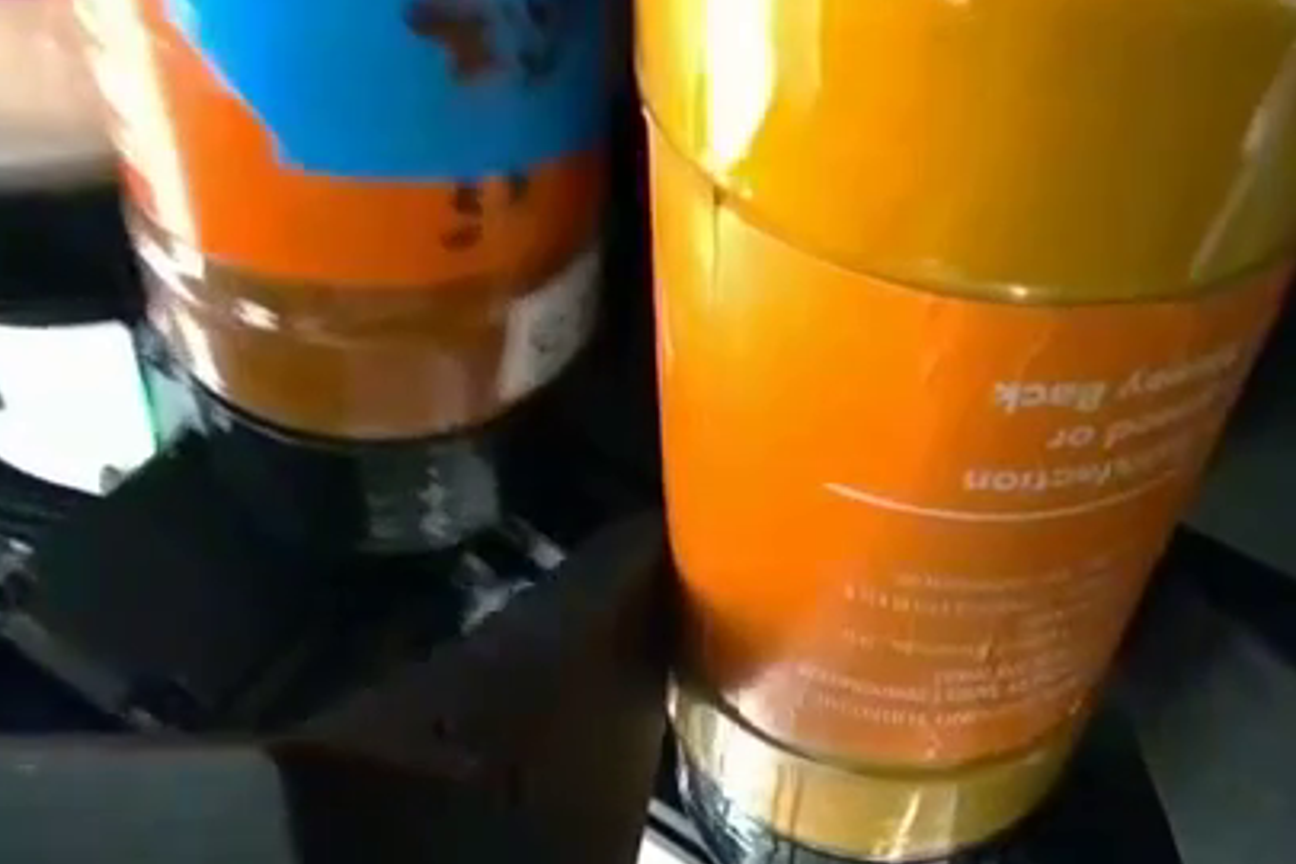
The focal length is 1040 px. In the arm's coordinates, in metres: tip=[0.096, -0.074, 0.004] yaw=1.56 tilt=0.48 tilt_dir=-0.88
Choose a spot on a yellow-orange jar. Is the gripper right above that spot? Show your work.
Yellow-orange jar: pixel (1022, 302)
Where the gripper would land: (870, 560)
Error right in the picture ~ 0.013 m
Error up in the picture ~ 0.051 m
Picture right, in the arm's axes = (cos(yaw), sin(yaw)) = (cos(1.56), sin(1.56)) = (0.011, 1.000)
Picture up, in the arm's axes = (-sin(yaw), cos(yaw)) = (-1.000, 0.011)
Move = error right * picture right + error up * picture up = 0.013 * (0.011, 1.000) + 0.051 * (-1.000, 0.011) = (-0.051, 0.014) m
New position = tip + move = (0.096, -0.074) + (-0.051, 0.014) = (0.045, -0.060) m
Distance to move = sqrt((-0.051)**2 + 0.014**2) = 0.053 m
Lined up (within 0.02 m)? 0.053 >= 0.02, so no
